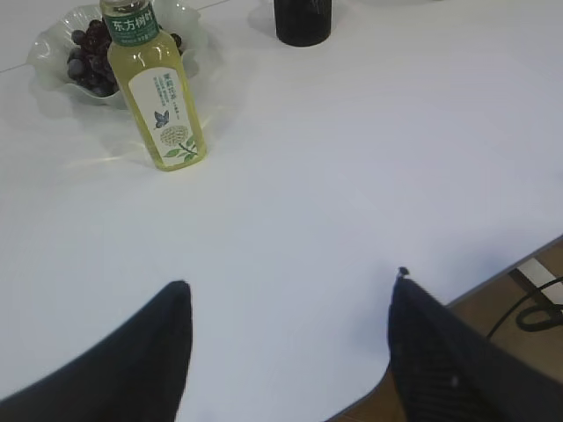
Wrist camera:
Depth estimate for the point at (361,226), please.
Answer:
Along the camera's viewing axis, the point at (361,226) is 41.9 cm out.
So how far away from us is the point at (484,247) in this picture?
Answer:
The distance from the camera to the point at (484,247) is 39.8 cm.
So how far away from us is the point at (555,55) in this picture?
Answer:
The point at (555,55) is at a depth of 56.3 cm.
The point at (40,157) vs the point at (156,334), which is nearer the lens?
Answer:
In this photo, of the point at (40,157) and the point at (156,334), the one closer to the camera is the point at (156,334).
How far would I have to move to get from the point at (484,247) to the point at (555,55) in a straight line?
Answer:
The segment joining the point at (484,247) and the point at (555,55) has a length of 32.8 cm.
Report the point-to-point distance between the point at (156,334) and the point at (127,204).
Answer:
The segment joining the point at (156,334) and the point at (127,204) has a length of 38.6 cm.
